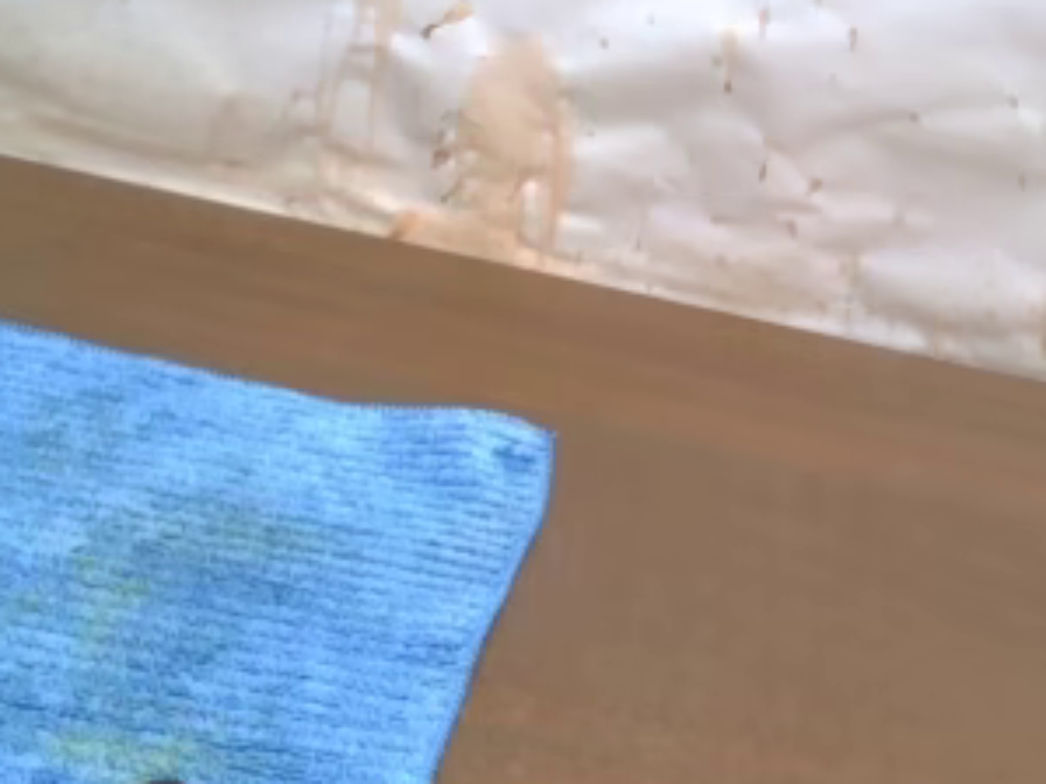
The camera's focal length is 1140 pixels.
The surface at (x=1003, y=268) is 0.06 metres above the tabletop.
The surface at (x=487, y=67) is 0.10 metres above the tabletop.
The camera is 0.25 metres above the tabletop.
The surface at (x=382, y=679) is 0.00 metres above the tabletop.
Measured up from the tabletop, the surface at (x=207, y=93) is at 0.06 metres.
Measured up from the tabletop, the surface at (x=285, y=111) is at 0.06 metres.
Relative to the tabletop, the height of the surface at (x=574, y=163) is 0.06 metres.
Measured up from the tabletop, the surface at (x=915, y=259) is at 0.05 metres.
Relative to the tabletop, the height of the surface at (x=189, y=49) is 0.08 metres.
